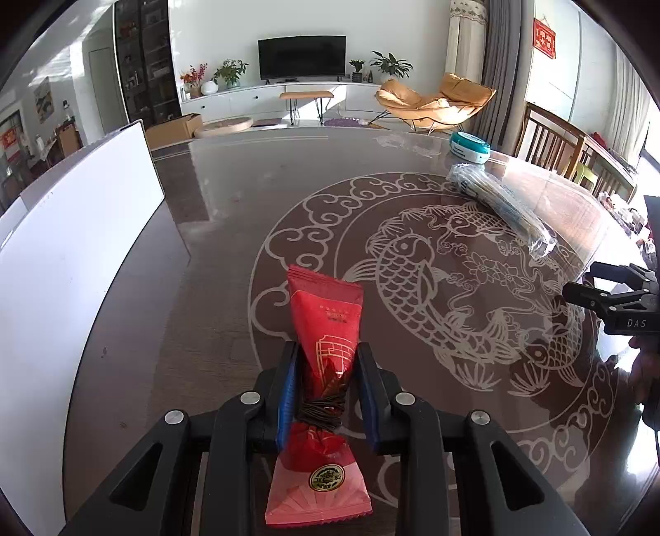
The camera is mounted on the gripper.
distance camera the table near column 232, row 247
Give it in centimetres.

About 20.4 centimetres from the camera.

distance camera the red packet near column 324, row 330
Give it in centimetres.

About 9.3 centimetres from the camera.

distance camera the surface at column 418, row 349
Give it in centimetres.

About 13.3 centimetres from the camera.

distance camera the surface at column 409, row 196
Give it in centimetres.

About 24.4 centimetres from the camera.

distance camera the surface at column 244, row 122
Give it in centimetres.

About 217.6 centimetres from the camera.

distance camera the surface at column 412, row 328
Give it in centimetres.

About 14.2 centimetres from the camera.

